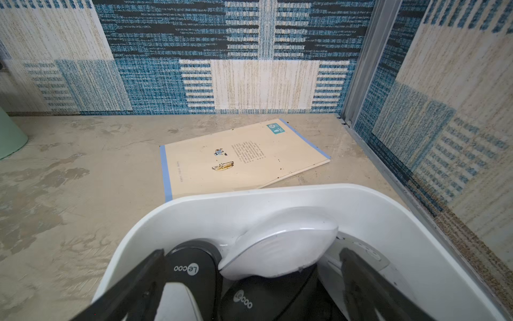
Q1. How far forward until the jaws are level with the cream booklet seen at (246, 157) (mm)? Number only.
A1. 224

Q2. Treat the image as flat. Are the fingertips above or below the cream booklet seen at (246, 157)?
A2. below

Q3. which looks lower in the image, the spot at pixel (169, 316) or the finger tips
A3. the spot at pixel (169, 316)

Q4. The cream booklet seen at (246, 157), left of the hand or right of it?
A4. left

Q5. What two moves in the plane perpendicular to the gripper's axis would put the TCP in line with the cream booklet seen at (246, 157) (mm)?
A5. left by 14, then down by 52

